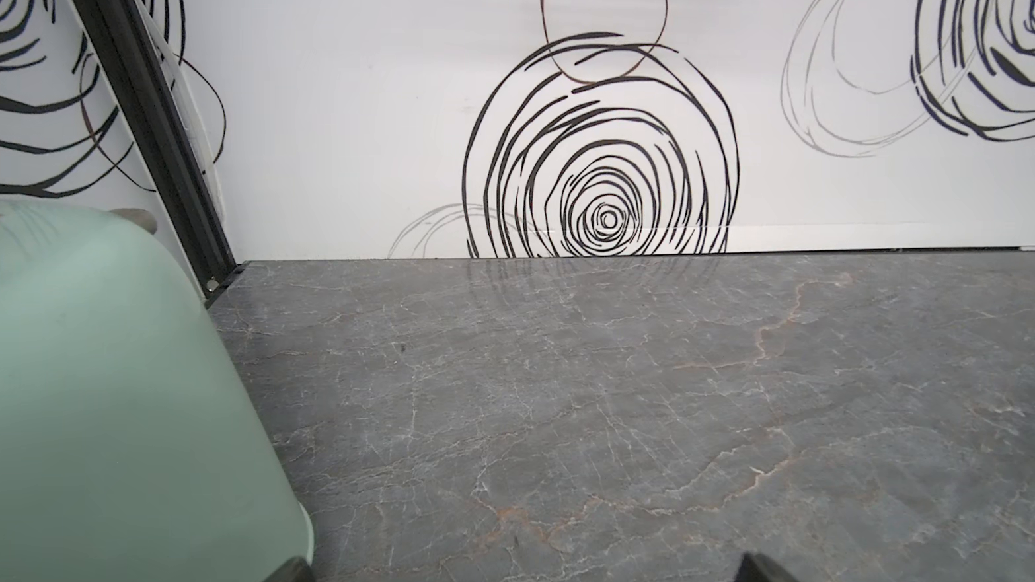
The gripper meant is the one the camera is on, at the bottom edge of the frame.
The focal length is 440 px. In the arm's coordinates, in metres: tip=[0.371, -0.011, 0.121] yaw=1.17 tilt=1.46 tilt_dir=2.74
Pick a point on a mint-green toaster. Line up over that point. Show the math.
Mint-green toaster: at (32, 438)
Going straight down, the gripper lands: below the image
Offset right in the image ≈ -0.115 m
Offset up in the image ≈ 0.020 m
Image right, in the arm's axes = (cos(yaw), sin(yaw)) = (cos(1.17), sin(1.17)) = (0.390, 0.921)
Image up, in the arm's axes = (-sin(yaw), cos(yaw)) = (-0.921, 0.390)
Move = offset right × image right + offset up × image up = -0.115 × (0.390, 0.921) + 0.020 × (-0.921, 0.390) = (-0.063, -0.098) m
New position = tip + move = (0.371, -0.011) + (-0.063, -0.098) = (0.308, -0.109) m
Distance to move = √((-0.063)² + (-0.098)²) = 0.117 m
Already lined up (within 0.02 m)? 0.117 ≥ 0.02, so no
